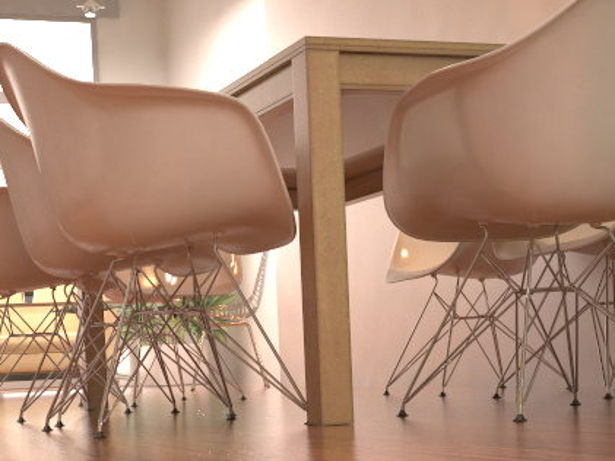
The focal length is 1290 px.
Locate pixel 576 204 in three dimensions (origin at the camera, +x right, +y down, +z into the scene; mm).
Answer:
(549, -46, 2752)

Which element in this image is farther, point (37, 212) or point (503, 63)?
point (37, 212)

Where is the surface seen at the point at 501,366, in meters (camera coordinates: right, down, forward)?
(0.74, 0.52, 4.95)

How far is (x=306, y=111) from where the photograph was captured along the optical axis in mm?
2780

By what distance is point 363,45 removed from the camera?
2.84 meters

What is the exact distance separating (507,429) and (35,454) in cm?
84

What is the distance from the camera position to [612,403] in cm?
321

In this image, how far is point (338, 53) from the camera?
111 inches

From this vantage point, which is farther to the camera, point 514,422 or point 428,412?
point 428,412

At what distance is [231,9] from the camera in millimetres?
10017

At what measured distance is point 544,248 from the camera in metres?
3.79

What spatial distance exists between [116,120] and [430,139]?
0.68 m

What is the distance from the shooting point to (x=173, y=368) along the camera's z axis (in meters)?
9.53

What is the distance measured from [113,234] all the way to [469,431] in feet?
3.05

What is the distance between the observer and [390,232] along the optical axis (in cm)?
614

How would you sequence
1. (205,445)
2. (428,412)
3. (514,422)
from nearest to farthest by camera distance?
(205,445) < (514,422) < (428,412)

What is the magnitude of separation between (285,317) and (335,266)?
4.53 m

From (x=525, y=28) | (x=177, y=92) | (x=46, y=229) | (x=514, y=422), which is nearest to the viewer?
(x=514, y=422)

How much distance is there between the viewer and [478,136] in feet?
9.04

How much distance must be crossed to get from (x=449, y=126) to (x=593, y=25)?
34cm

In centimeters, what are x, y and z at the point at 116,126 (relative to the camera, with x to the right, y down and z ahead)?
(-40, -21, 273)

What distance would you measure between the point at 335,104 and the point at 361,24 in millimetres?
3708

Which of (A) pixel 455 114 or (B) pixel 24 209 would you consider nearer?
(A) pixel 455 114
